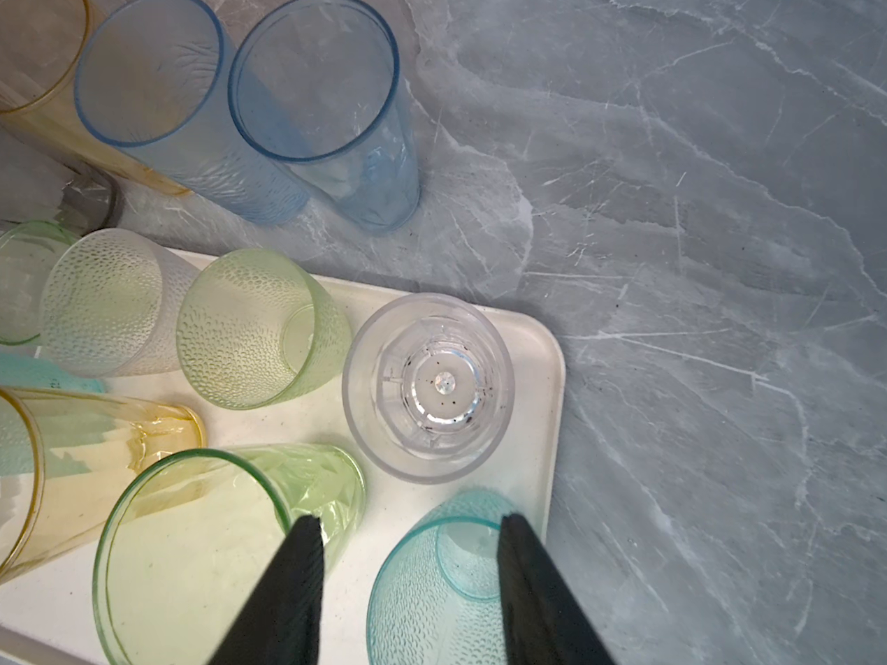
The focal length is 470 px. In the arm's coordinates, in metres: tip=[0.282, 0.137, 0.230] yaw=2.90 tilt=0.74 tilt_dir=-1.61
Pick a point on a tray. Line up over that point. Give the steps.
Tray: pixel (31, 620)
Spot straight below the gripper: (463, 460)
Error right in the picture ≈ -0.305 m
Error up in the picture ≈ -0.110 m
Picture right, in the arm's axes = (cos(yaw), sin(yaw)) = (cos(2.90), sin(2.90)) = (-0.971, 0.239)
Picture up, in the arm's axes = (-sin(yaw), cos(yaw)) = (-0.239, -0.971)
Move = error right × picture right + error up × picture up = -0.305 × (-0.971, 0.239) + (-0.110) × (-0.239, -0.971) = (0.322, 0.034) m
Target = tip + move = (0.282, 0.137) + (0.322, 0.034) = (0.604, 0.171) m
Distance to move = √(0.322² + 0.034²) = 0.324 m
Already lined up (within 0.02 m)? 0.324 ≥ 0.02, so no
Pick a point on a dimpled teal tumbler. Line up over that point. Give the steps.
Dimpled teal tumbler: pixel (436, 617)
Spot straight below the gripper: (463, 460)
Error right in the picture ≈ -0.010 m
Error up in the picture ≈ -0.052 m
Picture right, in the arm's axes = (cos(yaw), sin(yaw)) = (cos(2.90), sin(2.90)) = (-0.971, 0.239)
Picture up, in the arm's axes = (-sin(yaw), cos(yaw)) = (-0.239, -0.971)
Move = error right × picture right + error up × picture up = -0.010 × (-0.971, 0.239) + (-0.052) × (-0.239, -0.971) = (0.022, 0.048) m
Target = tip + move = (0.282, 0.137) + (0.022, 0.048) = (0.304, 0.185) m
Distance to move = √(0.022² + 0.048²) = 0.053 m
Already lined up (within 0.02 m)? 0.053 ≥ 0.02, so no
